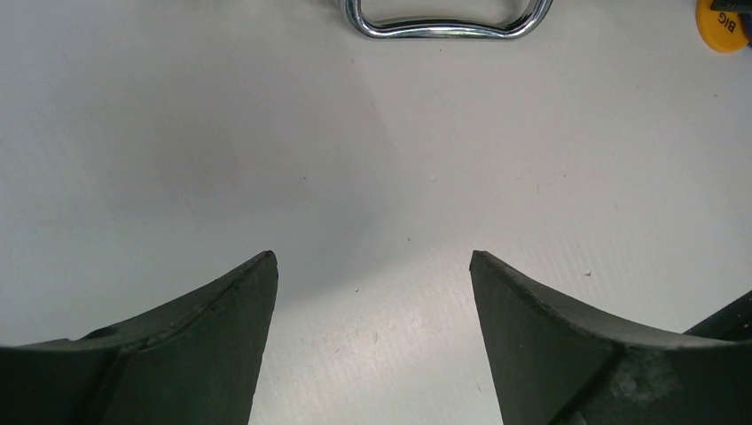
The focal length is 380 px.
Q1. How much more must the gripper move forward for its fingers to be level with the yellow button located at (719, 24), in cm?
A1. 17.6 centimeters

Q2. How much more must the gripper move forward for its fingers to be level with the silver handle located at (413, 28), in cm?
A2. 11.8 centimeters

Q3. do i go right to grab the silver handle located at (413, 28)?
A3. Yes

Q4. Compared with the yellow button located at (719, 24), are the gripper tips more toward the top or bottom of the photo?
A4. Bottom

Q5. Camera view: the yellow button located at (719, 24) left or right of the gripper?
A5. Right

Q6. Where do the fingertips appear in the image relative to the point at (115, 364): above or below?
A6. Above

